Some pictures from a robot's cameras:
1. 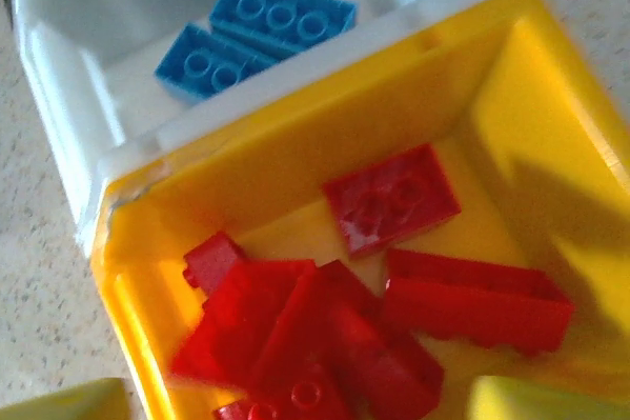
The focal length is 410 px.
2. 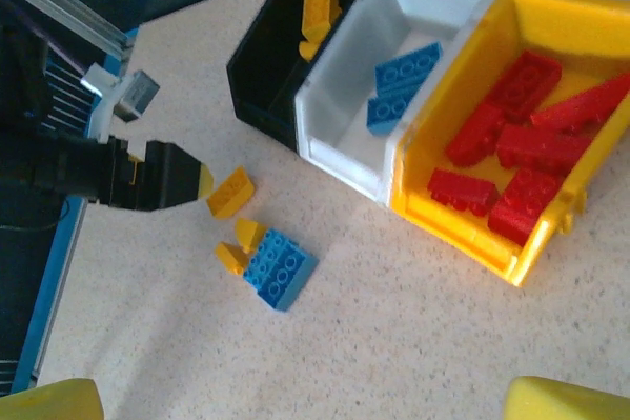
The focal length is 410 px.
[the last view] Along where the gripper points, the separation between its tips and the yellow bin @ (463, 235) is 0.215 metres.
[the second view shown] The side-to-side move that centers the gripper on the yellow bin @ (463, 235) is 0.125 metres to the right.
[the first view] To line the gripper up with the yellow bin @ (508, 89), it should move 0.068 metres to the right and 0.059 metres up.
